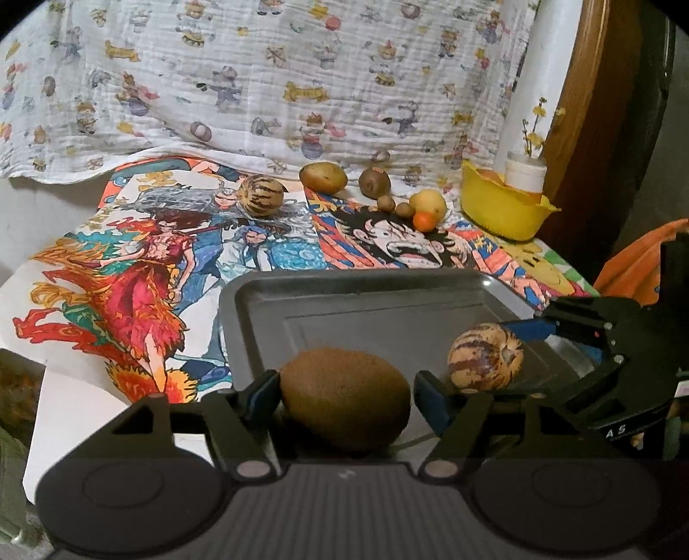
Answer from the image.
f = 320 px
Input: What is the depth value of the brown kiwi near x=344, y=398?
Output: About 129 millimeters from the camera.
Input: Camera-to-small orange near x=424, y=221 range?
Output: 451 millimeters from the camera.
Input: Which is closest to the camera between the potato-like fruit near x=323, y=176 and the printed cartoon cloth near x=142, y=258?
Output: The printed cartoon cloth is the nearer one.
Input: What's the camera's distance to the patterned sheet near x=280, y=78?
Output: It's 394 millimeters away.
Input: From this vantage point, how far off is the metal tray near x=367, y=288?
Output: Estimated at 290 millimeters.
Input: Is the camera more than 250 millimeters away from the spot at x=190, y=389? (Y/N)
Output: N.
